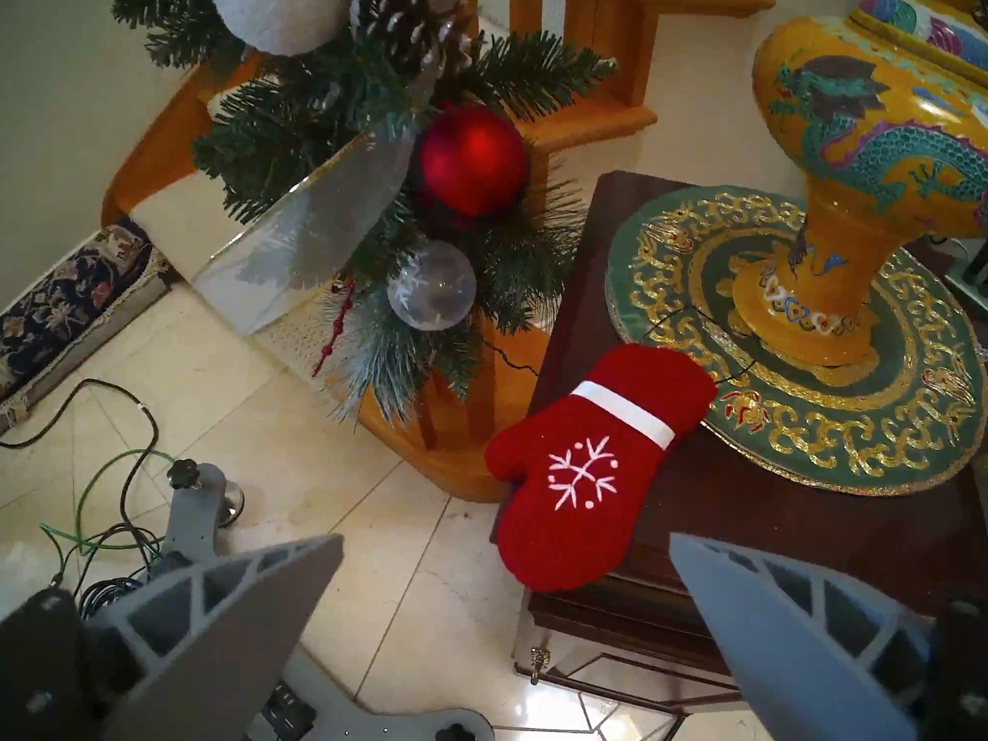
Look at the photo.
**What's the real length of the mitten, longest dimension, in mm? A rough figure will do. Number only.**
123

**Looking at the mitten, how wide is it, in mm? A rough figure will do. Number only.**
63

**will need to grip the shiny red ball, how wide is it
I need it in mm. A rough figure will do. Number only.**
73

